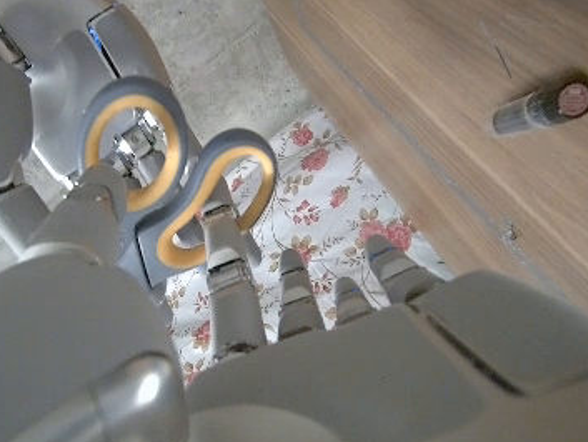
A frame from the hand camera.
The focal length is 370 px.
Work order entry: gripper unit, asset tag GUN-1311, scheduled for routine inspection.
Query: Need the closer of point column 527, row 269 and the small dark cylinder seen at column 543, row 107 to the camera.
Result: The small dark cylinder seen at column 543, row 107
Query: distance from camera to point column 40, row 152?
Result: 19.2 cm
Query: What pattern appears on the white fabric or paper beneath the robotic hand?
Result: Pink and red flowers with leaves
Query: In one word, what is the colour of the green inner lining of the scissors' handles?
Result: Orange
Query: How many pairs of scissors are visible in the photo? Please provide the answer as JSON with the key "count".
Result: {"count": 1}
Query: So which is further, point column 100, row 12 or point column 478, row 75?
Result: Point column 478, row 75
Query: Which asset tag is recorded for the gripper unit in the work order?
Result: The asset tag recorded for the gripper unit is GUN-1311.
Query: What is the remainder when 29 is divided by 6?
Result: The remainder is 5
